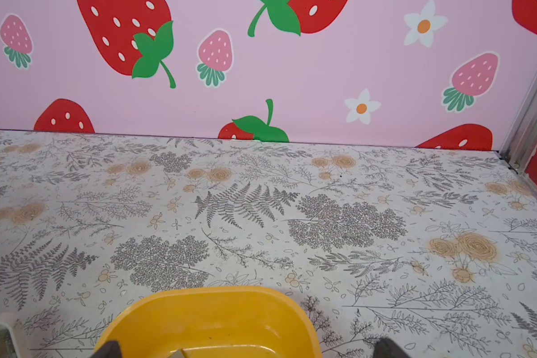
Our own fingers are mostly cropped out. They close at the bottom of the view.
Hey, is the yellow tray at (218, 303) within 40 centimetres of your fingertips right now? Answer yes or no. Yes.
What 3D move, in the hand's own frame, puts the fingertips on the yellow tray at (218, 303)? Left: 2.3 centimetres, then down: 11.3 centimetres, then forward: 12.7 centimetres.
